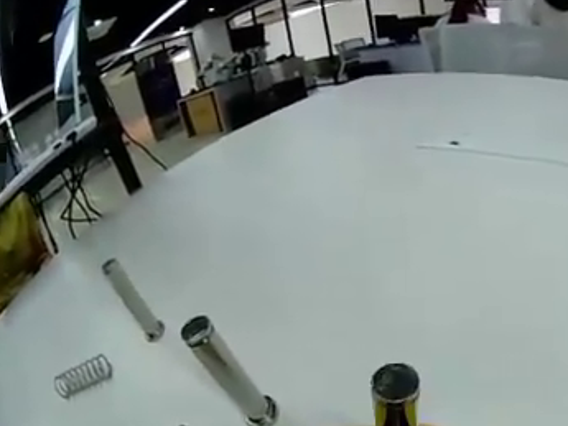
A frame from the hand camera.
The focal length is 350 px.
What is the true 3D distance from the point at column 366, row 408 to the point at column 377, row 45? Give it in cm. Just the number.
508
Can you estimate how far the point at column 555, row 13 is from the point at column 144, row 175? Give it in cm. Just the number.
408
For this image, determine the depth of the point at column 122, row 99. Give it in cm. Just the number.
557
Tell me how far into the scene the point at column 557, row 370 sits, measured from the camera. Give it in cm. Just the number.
10
